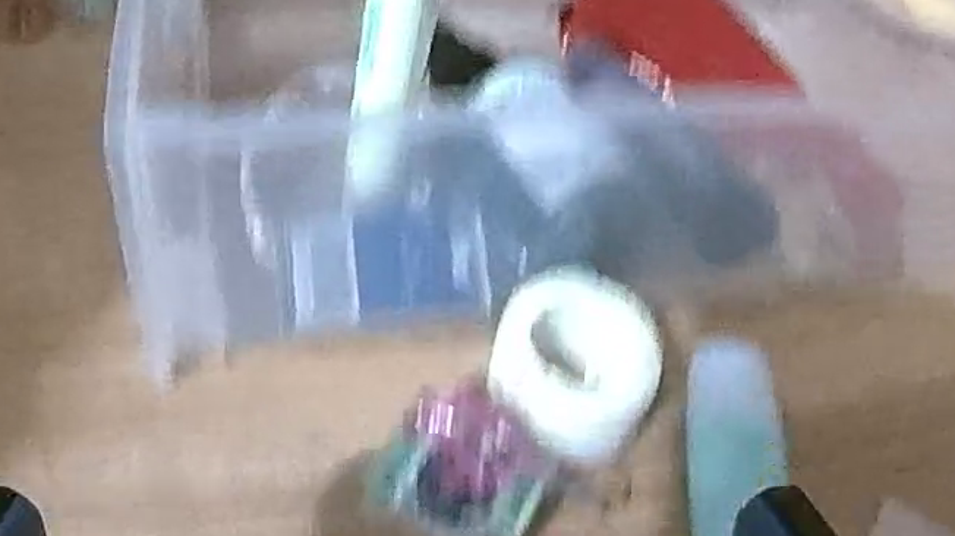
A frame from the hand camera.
Looking at the picture, what's the actual width of the white tape roll @ (574, 356)? Answer: 3.8 cm.
